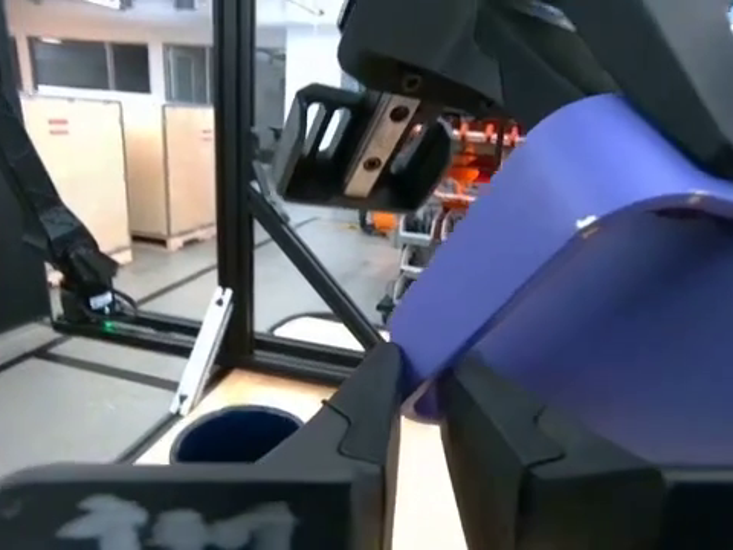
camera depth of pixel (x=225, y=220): 22.4 in
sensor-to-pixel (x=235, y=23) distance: 20.5 in
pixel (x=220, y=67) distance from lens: 20.9 in
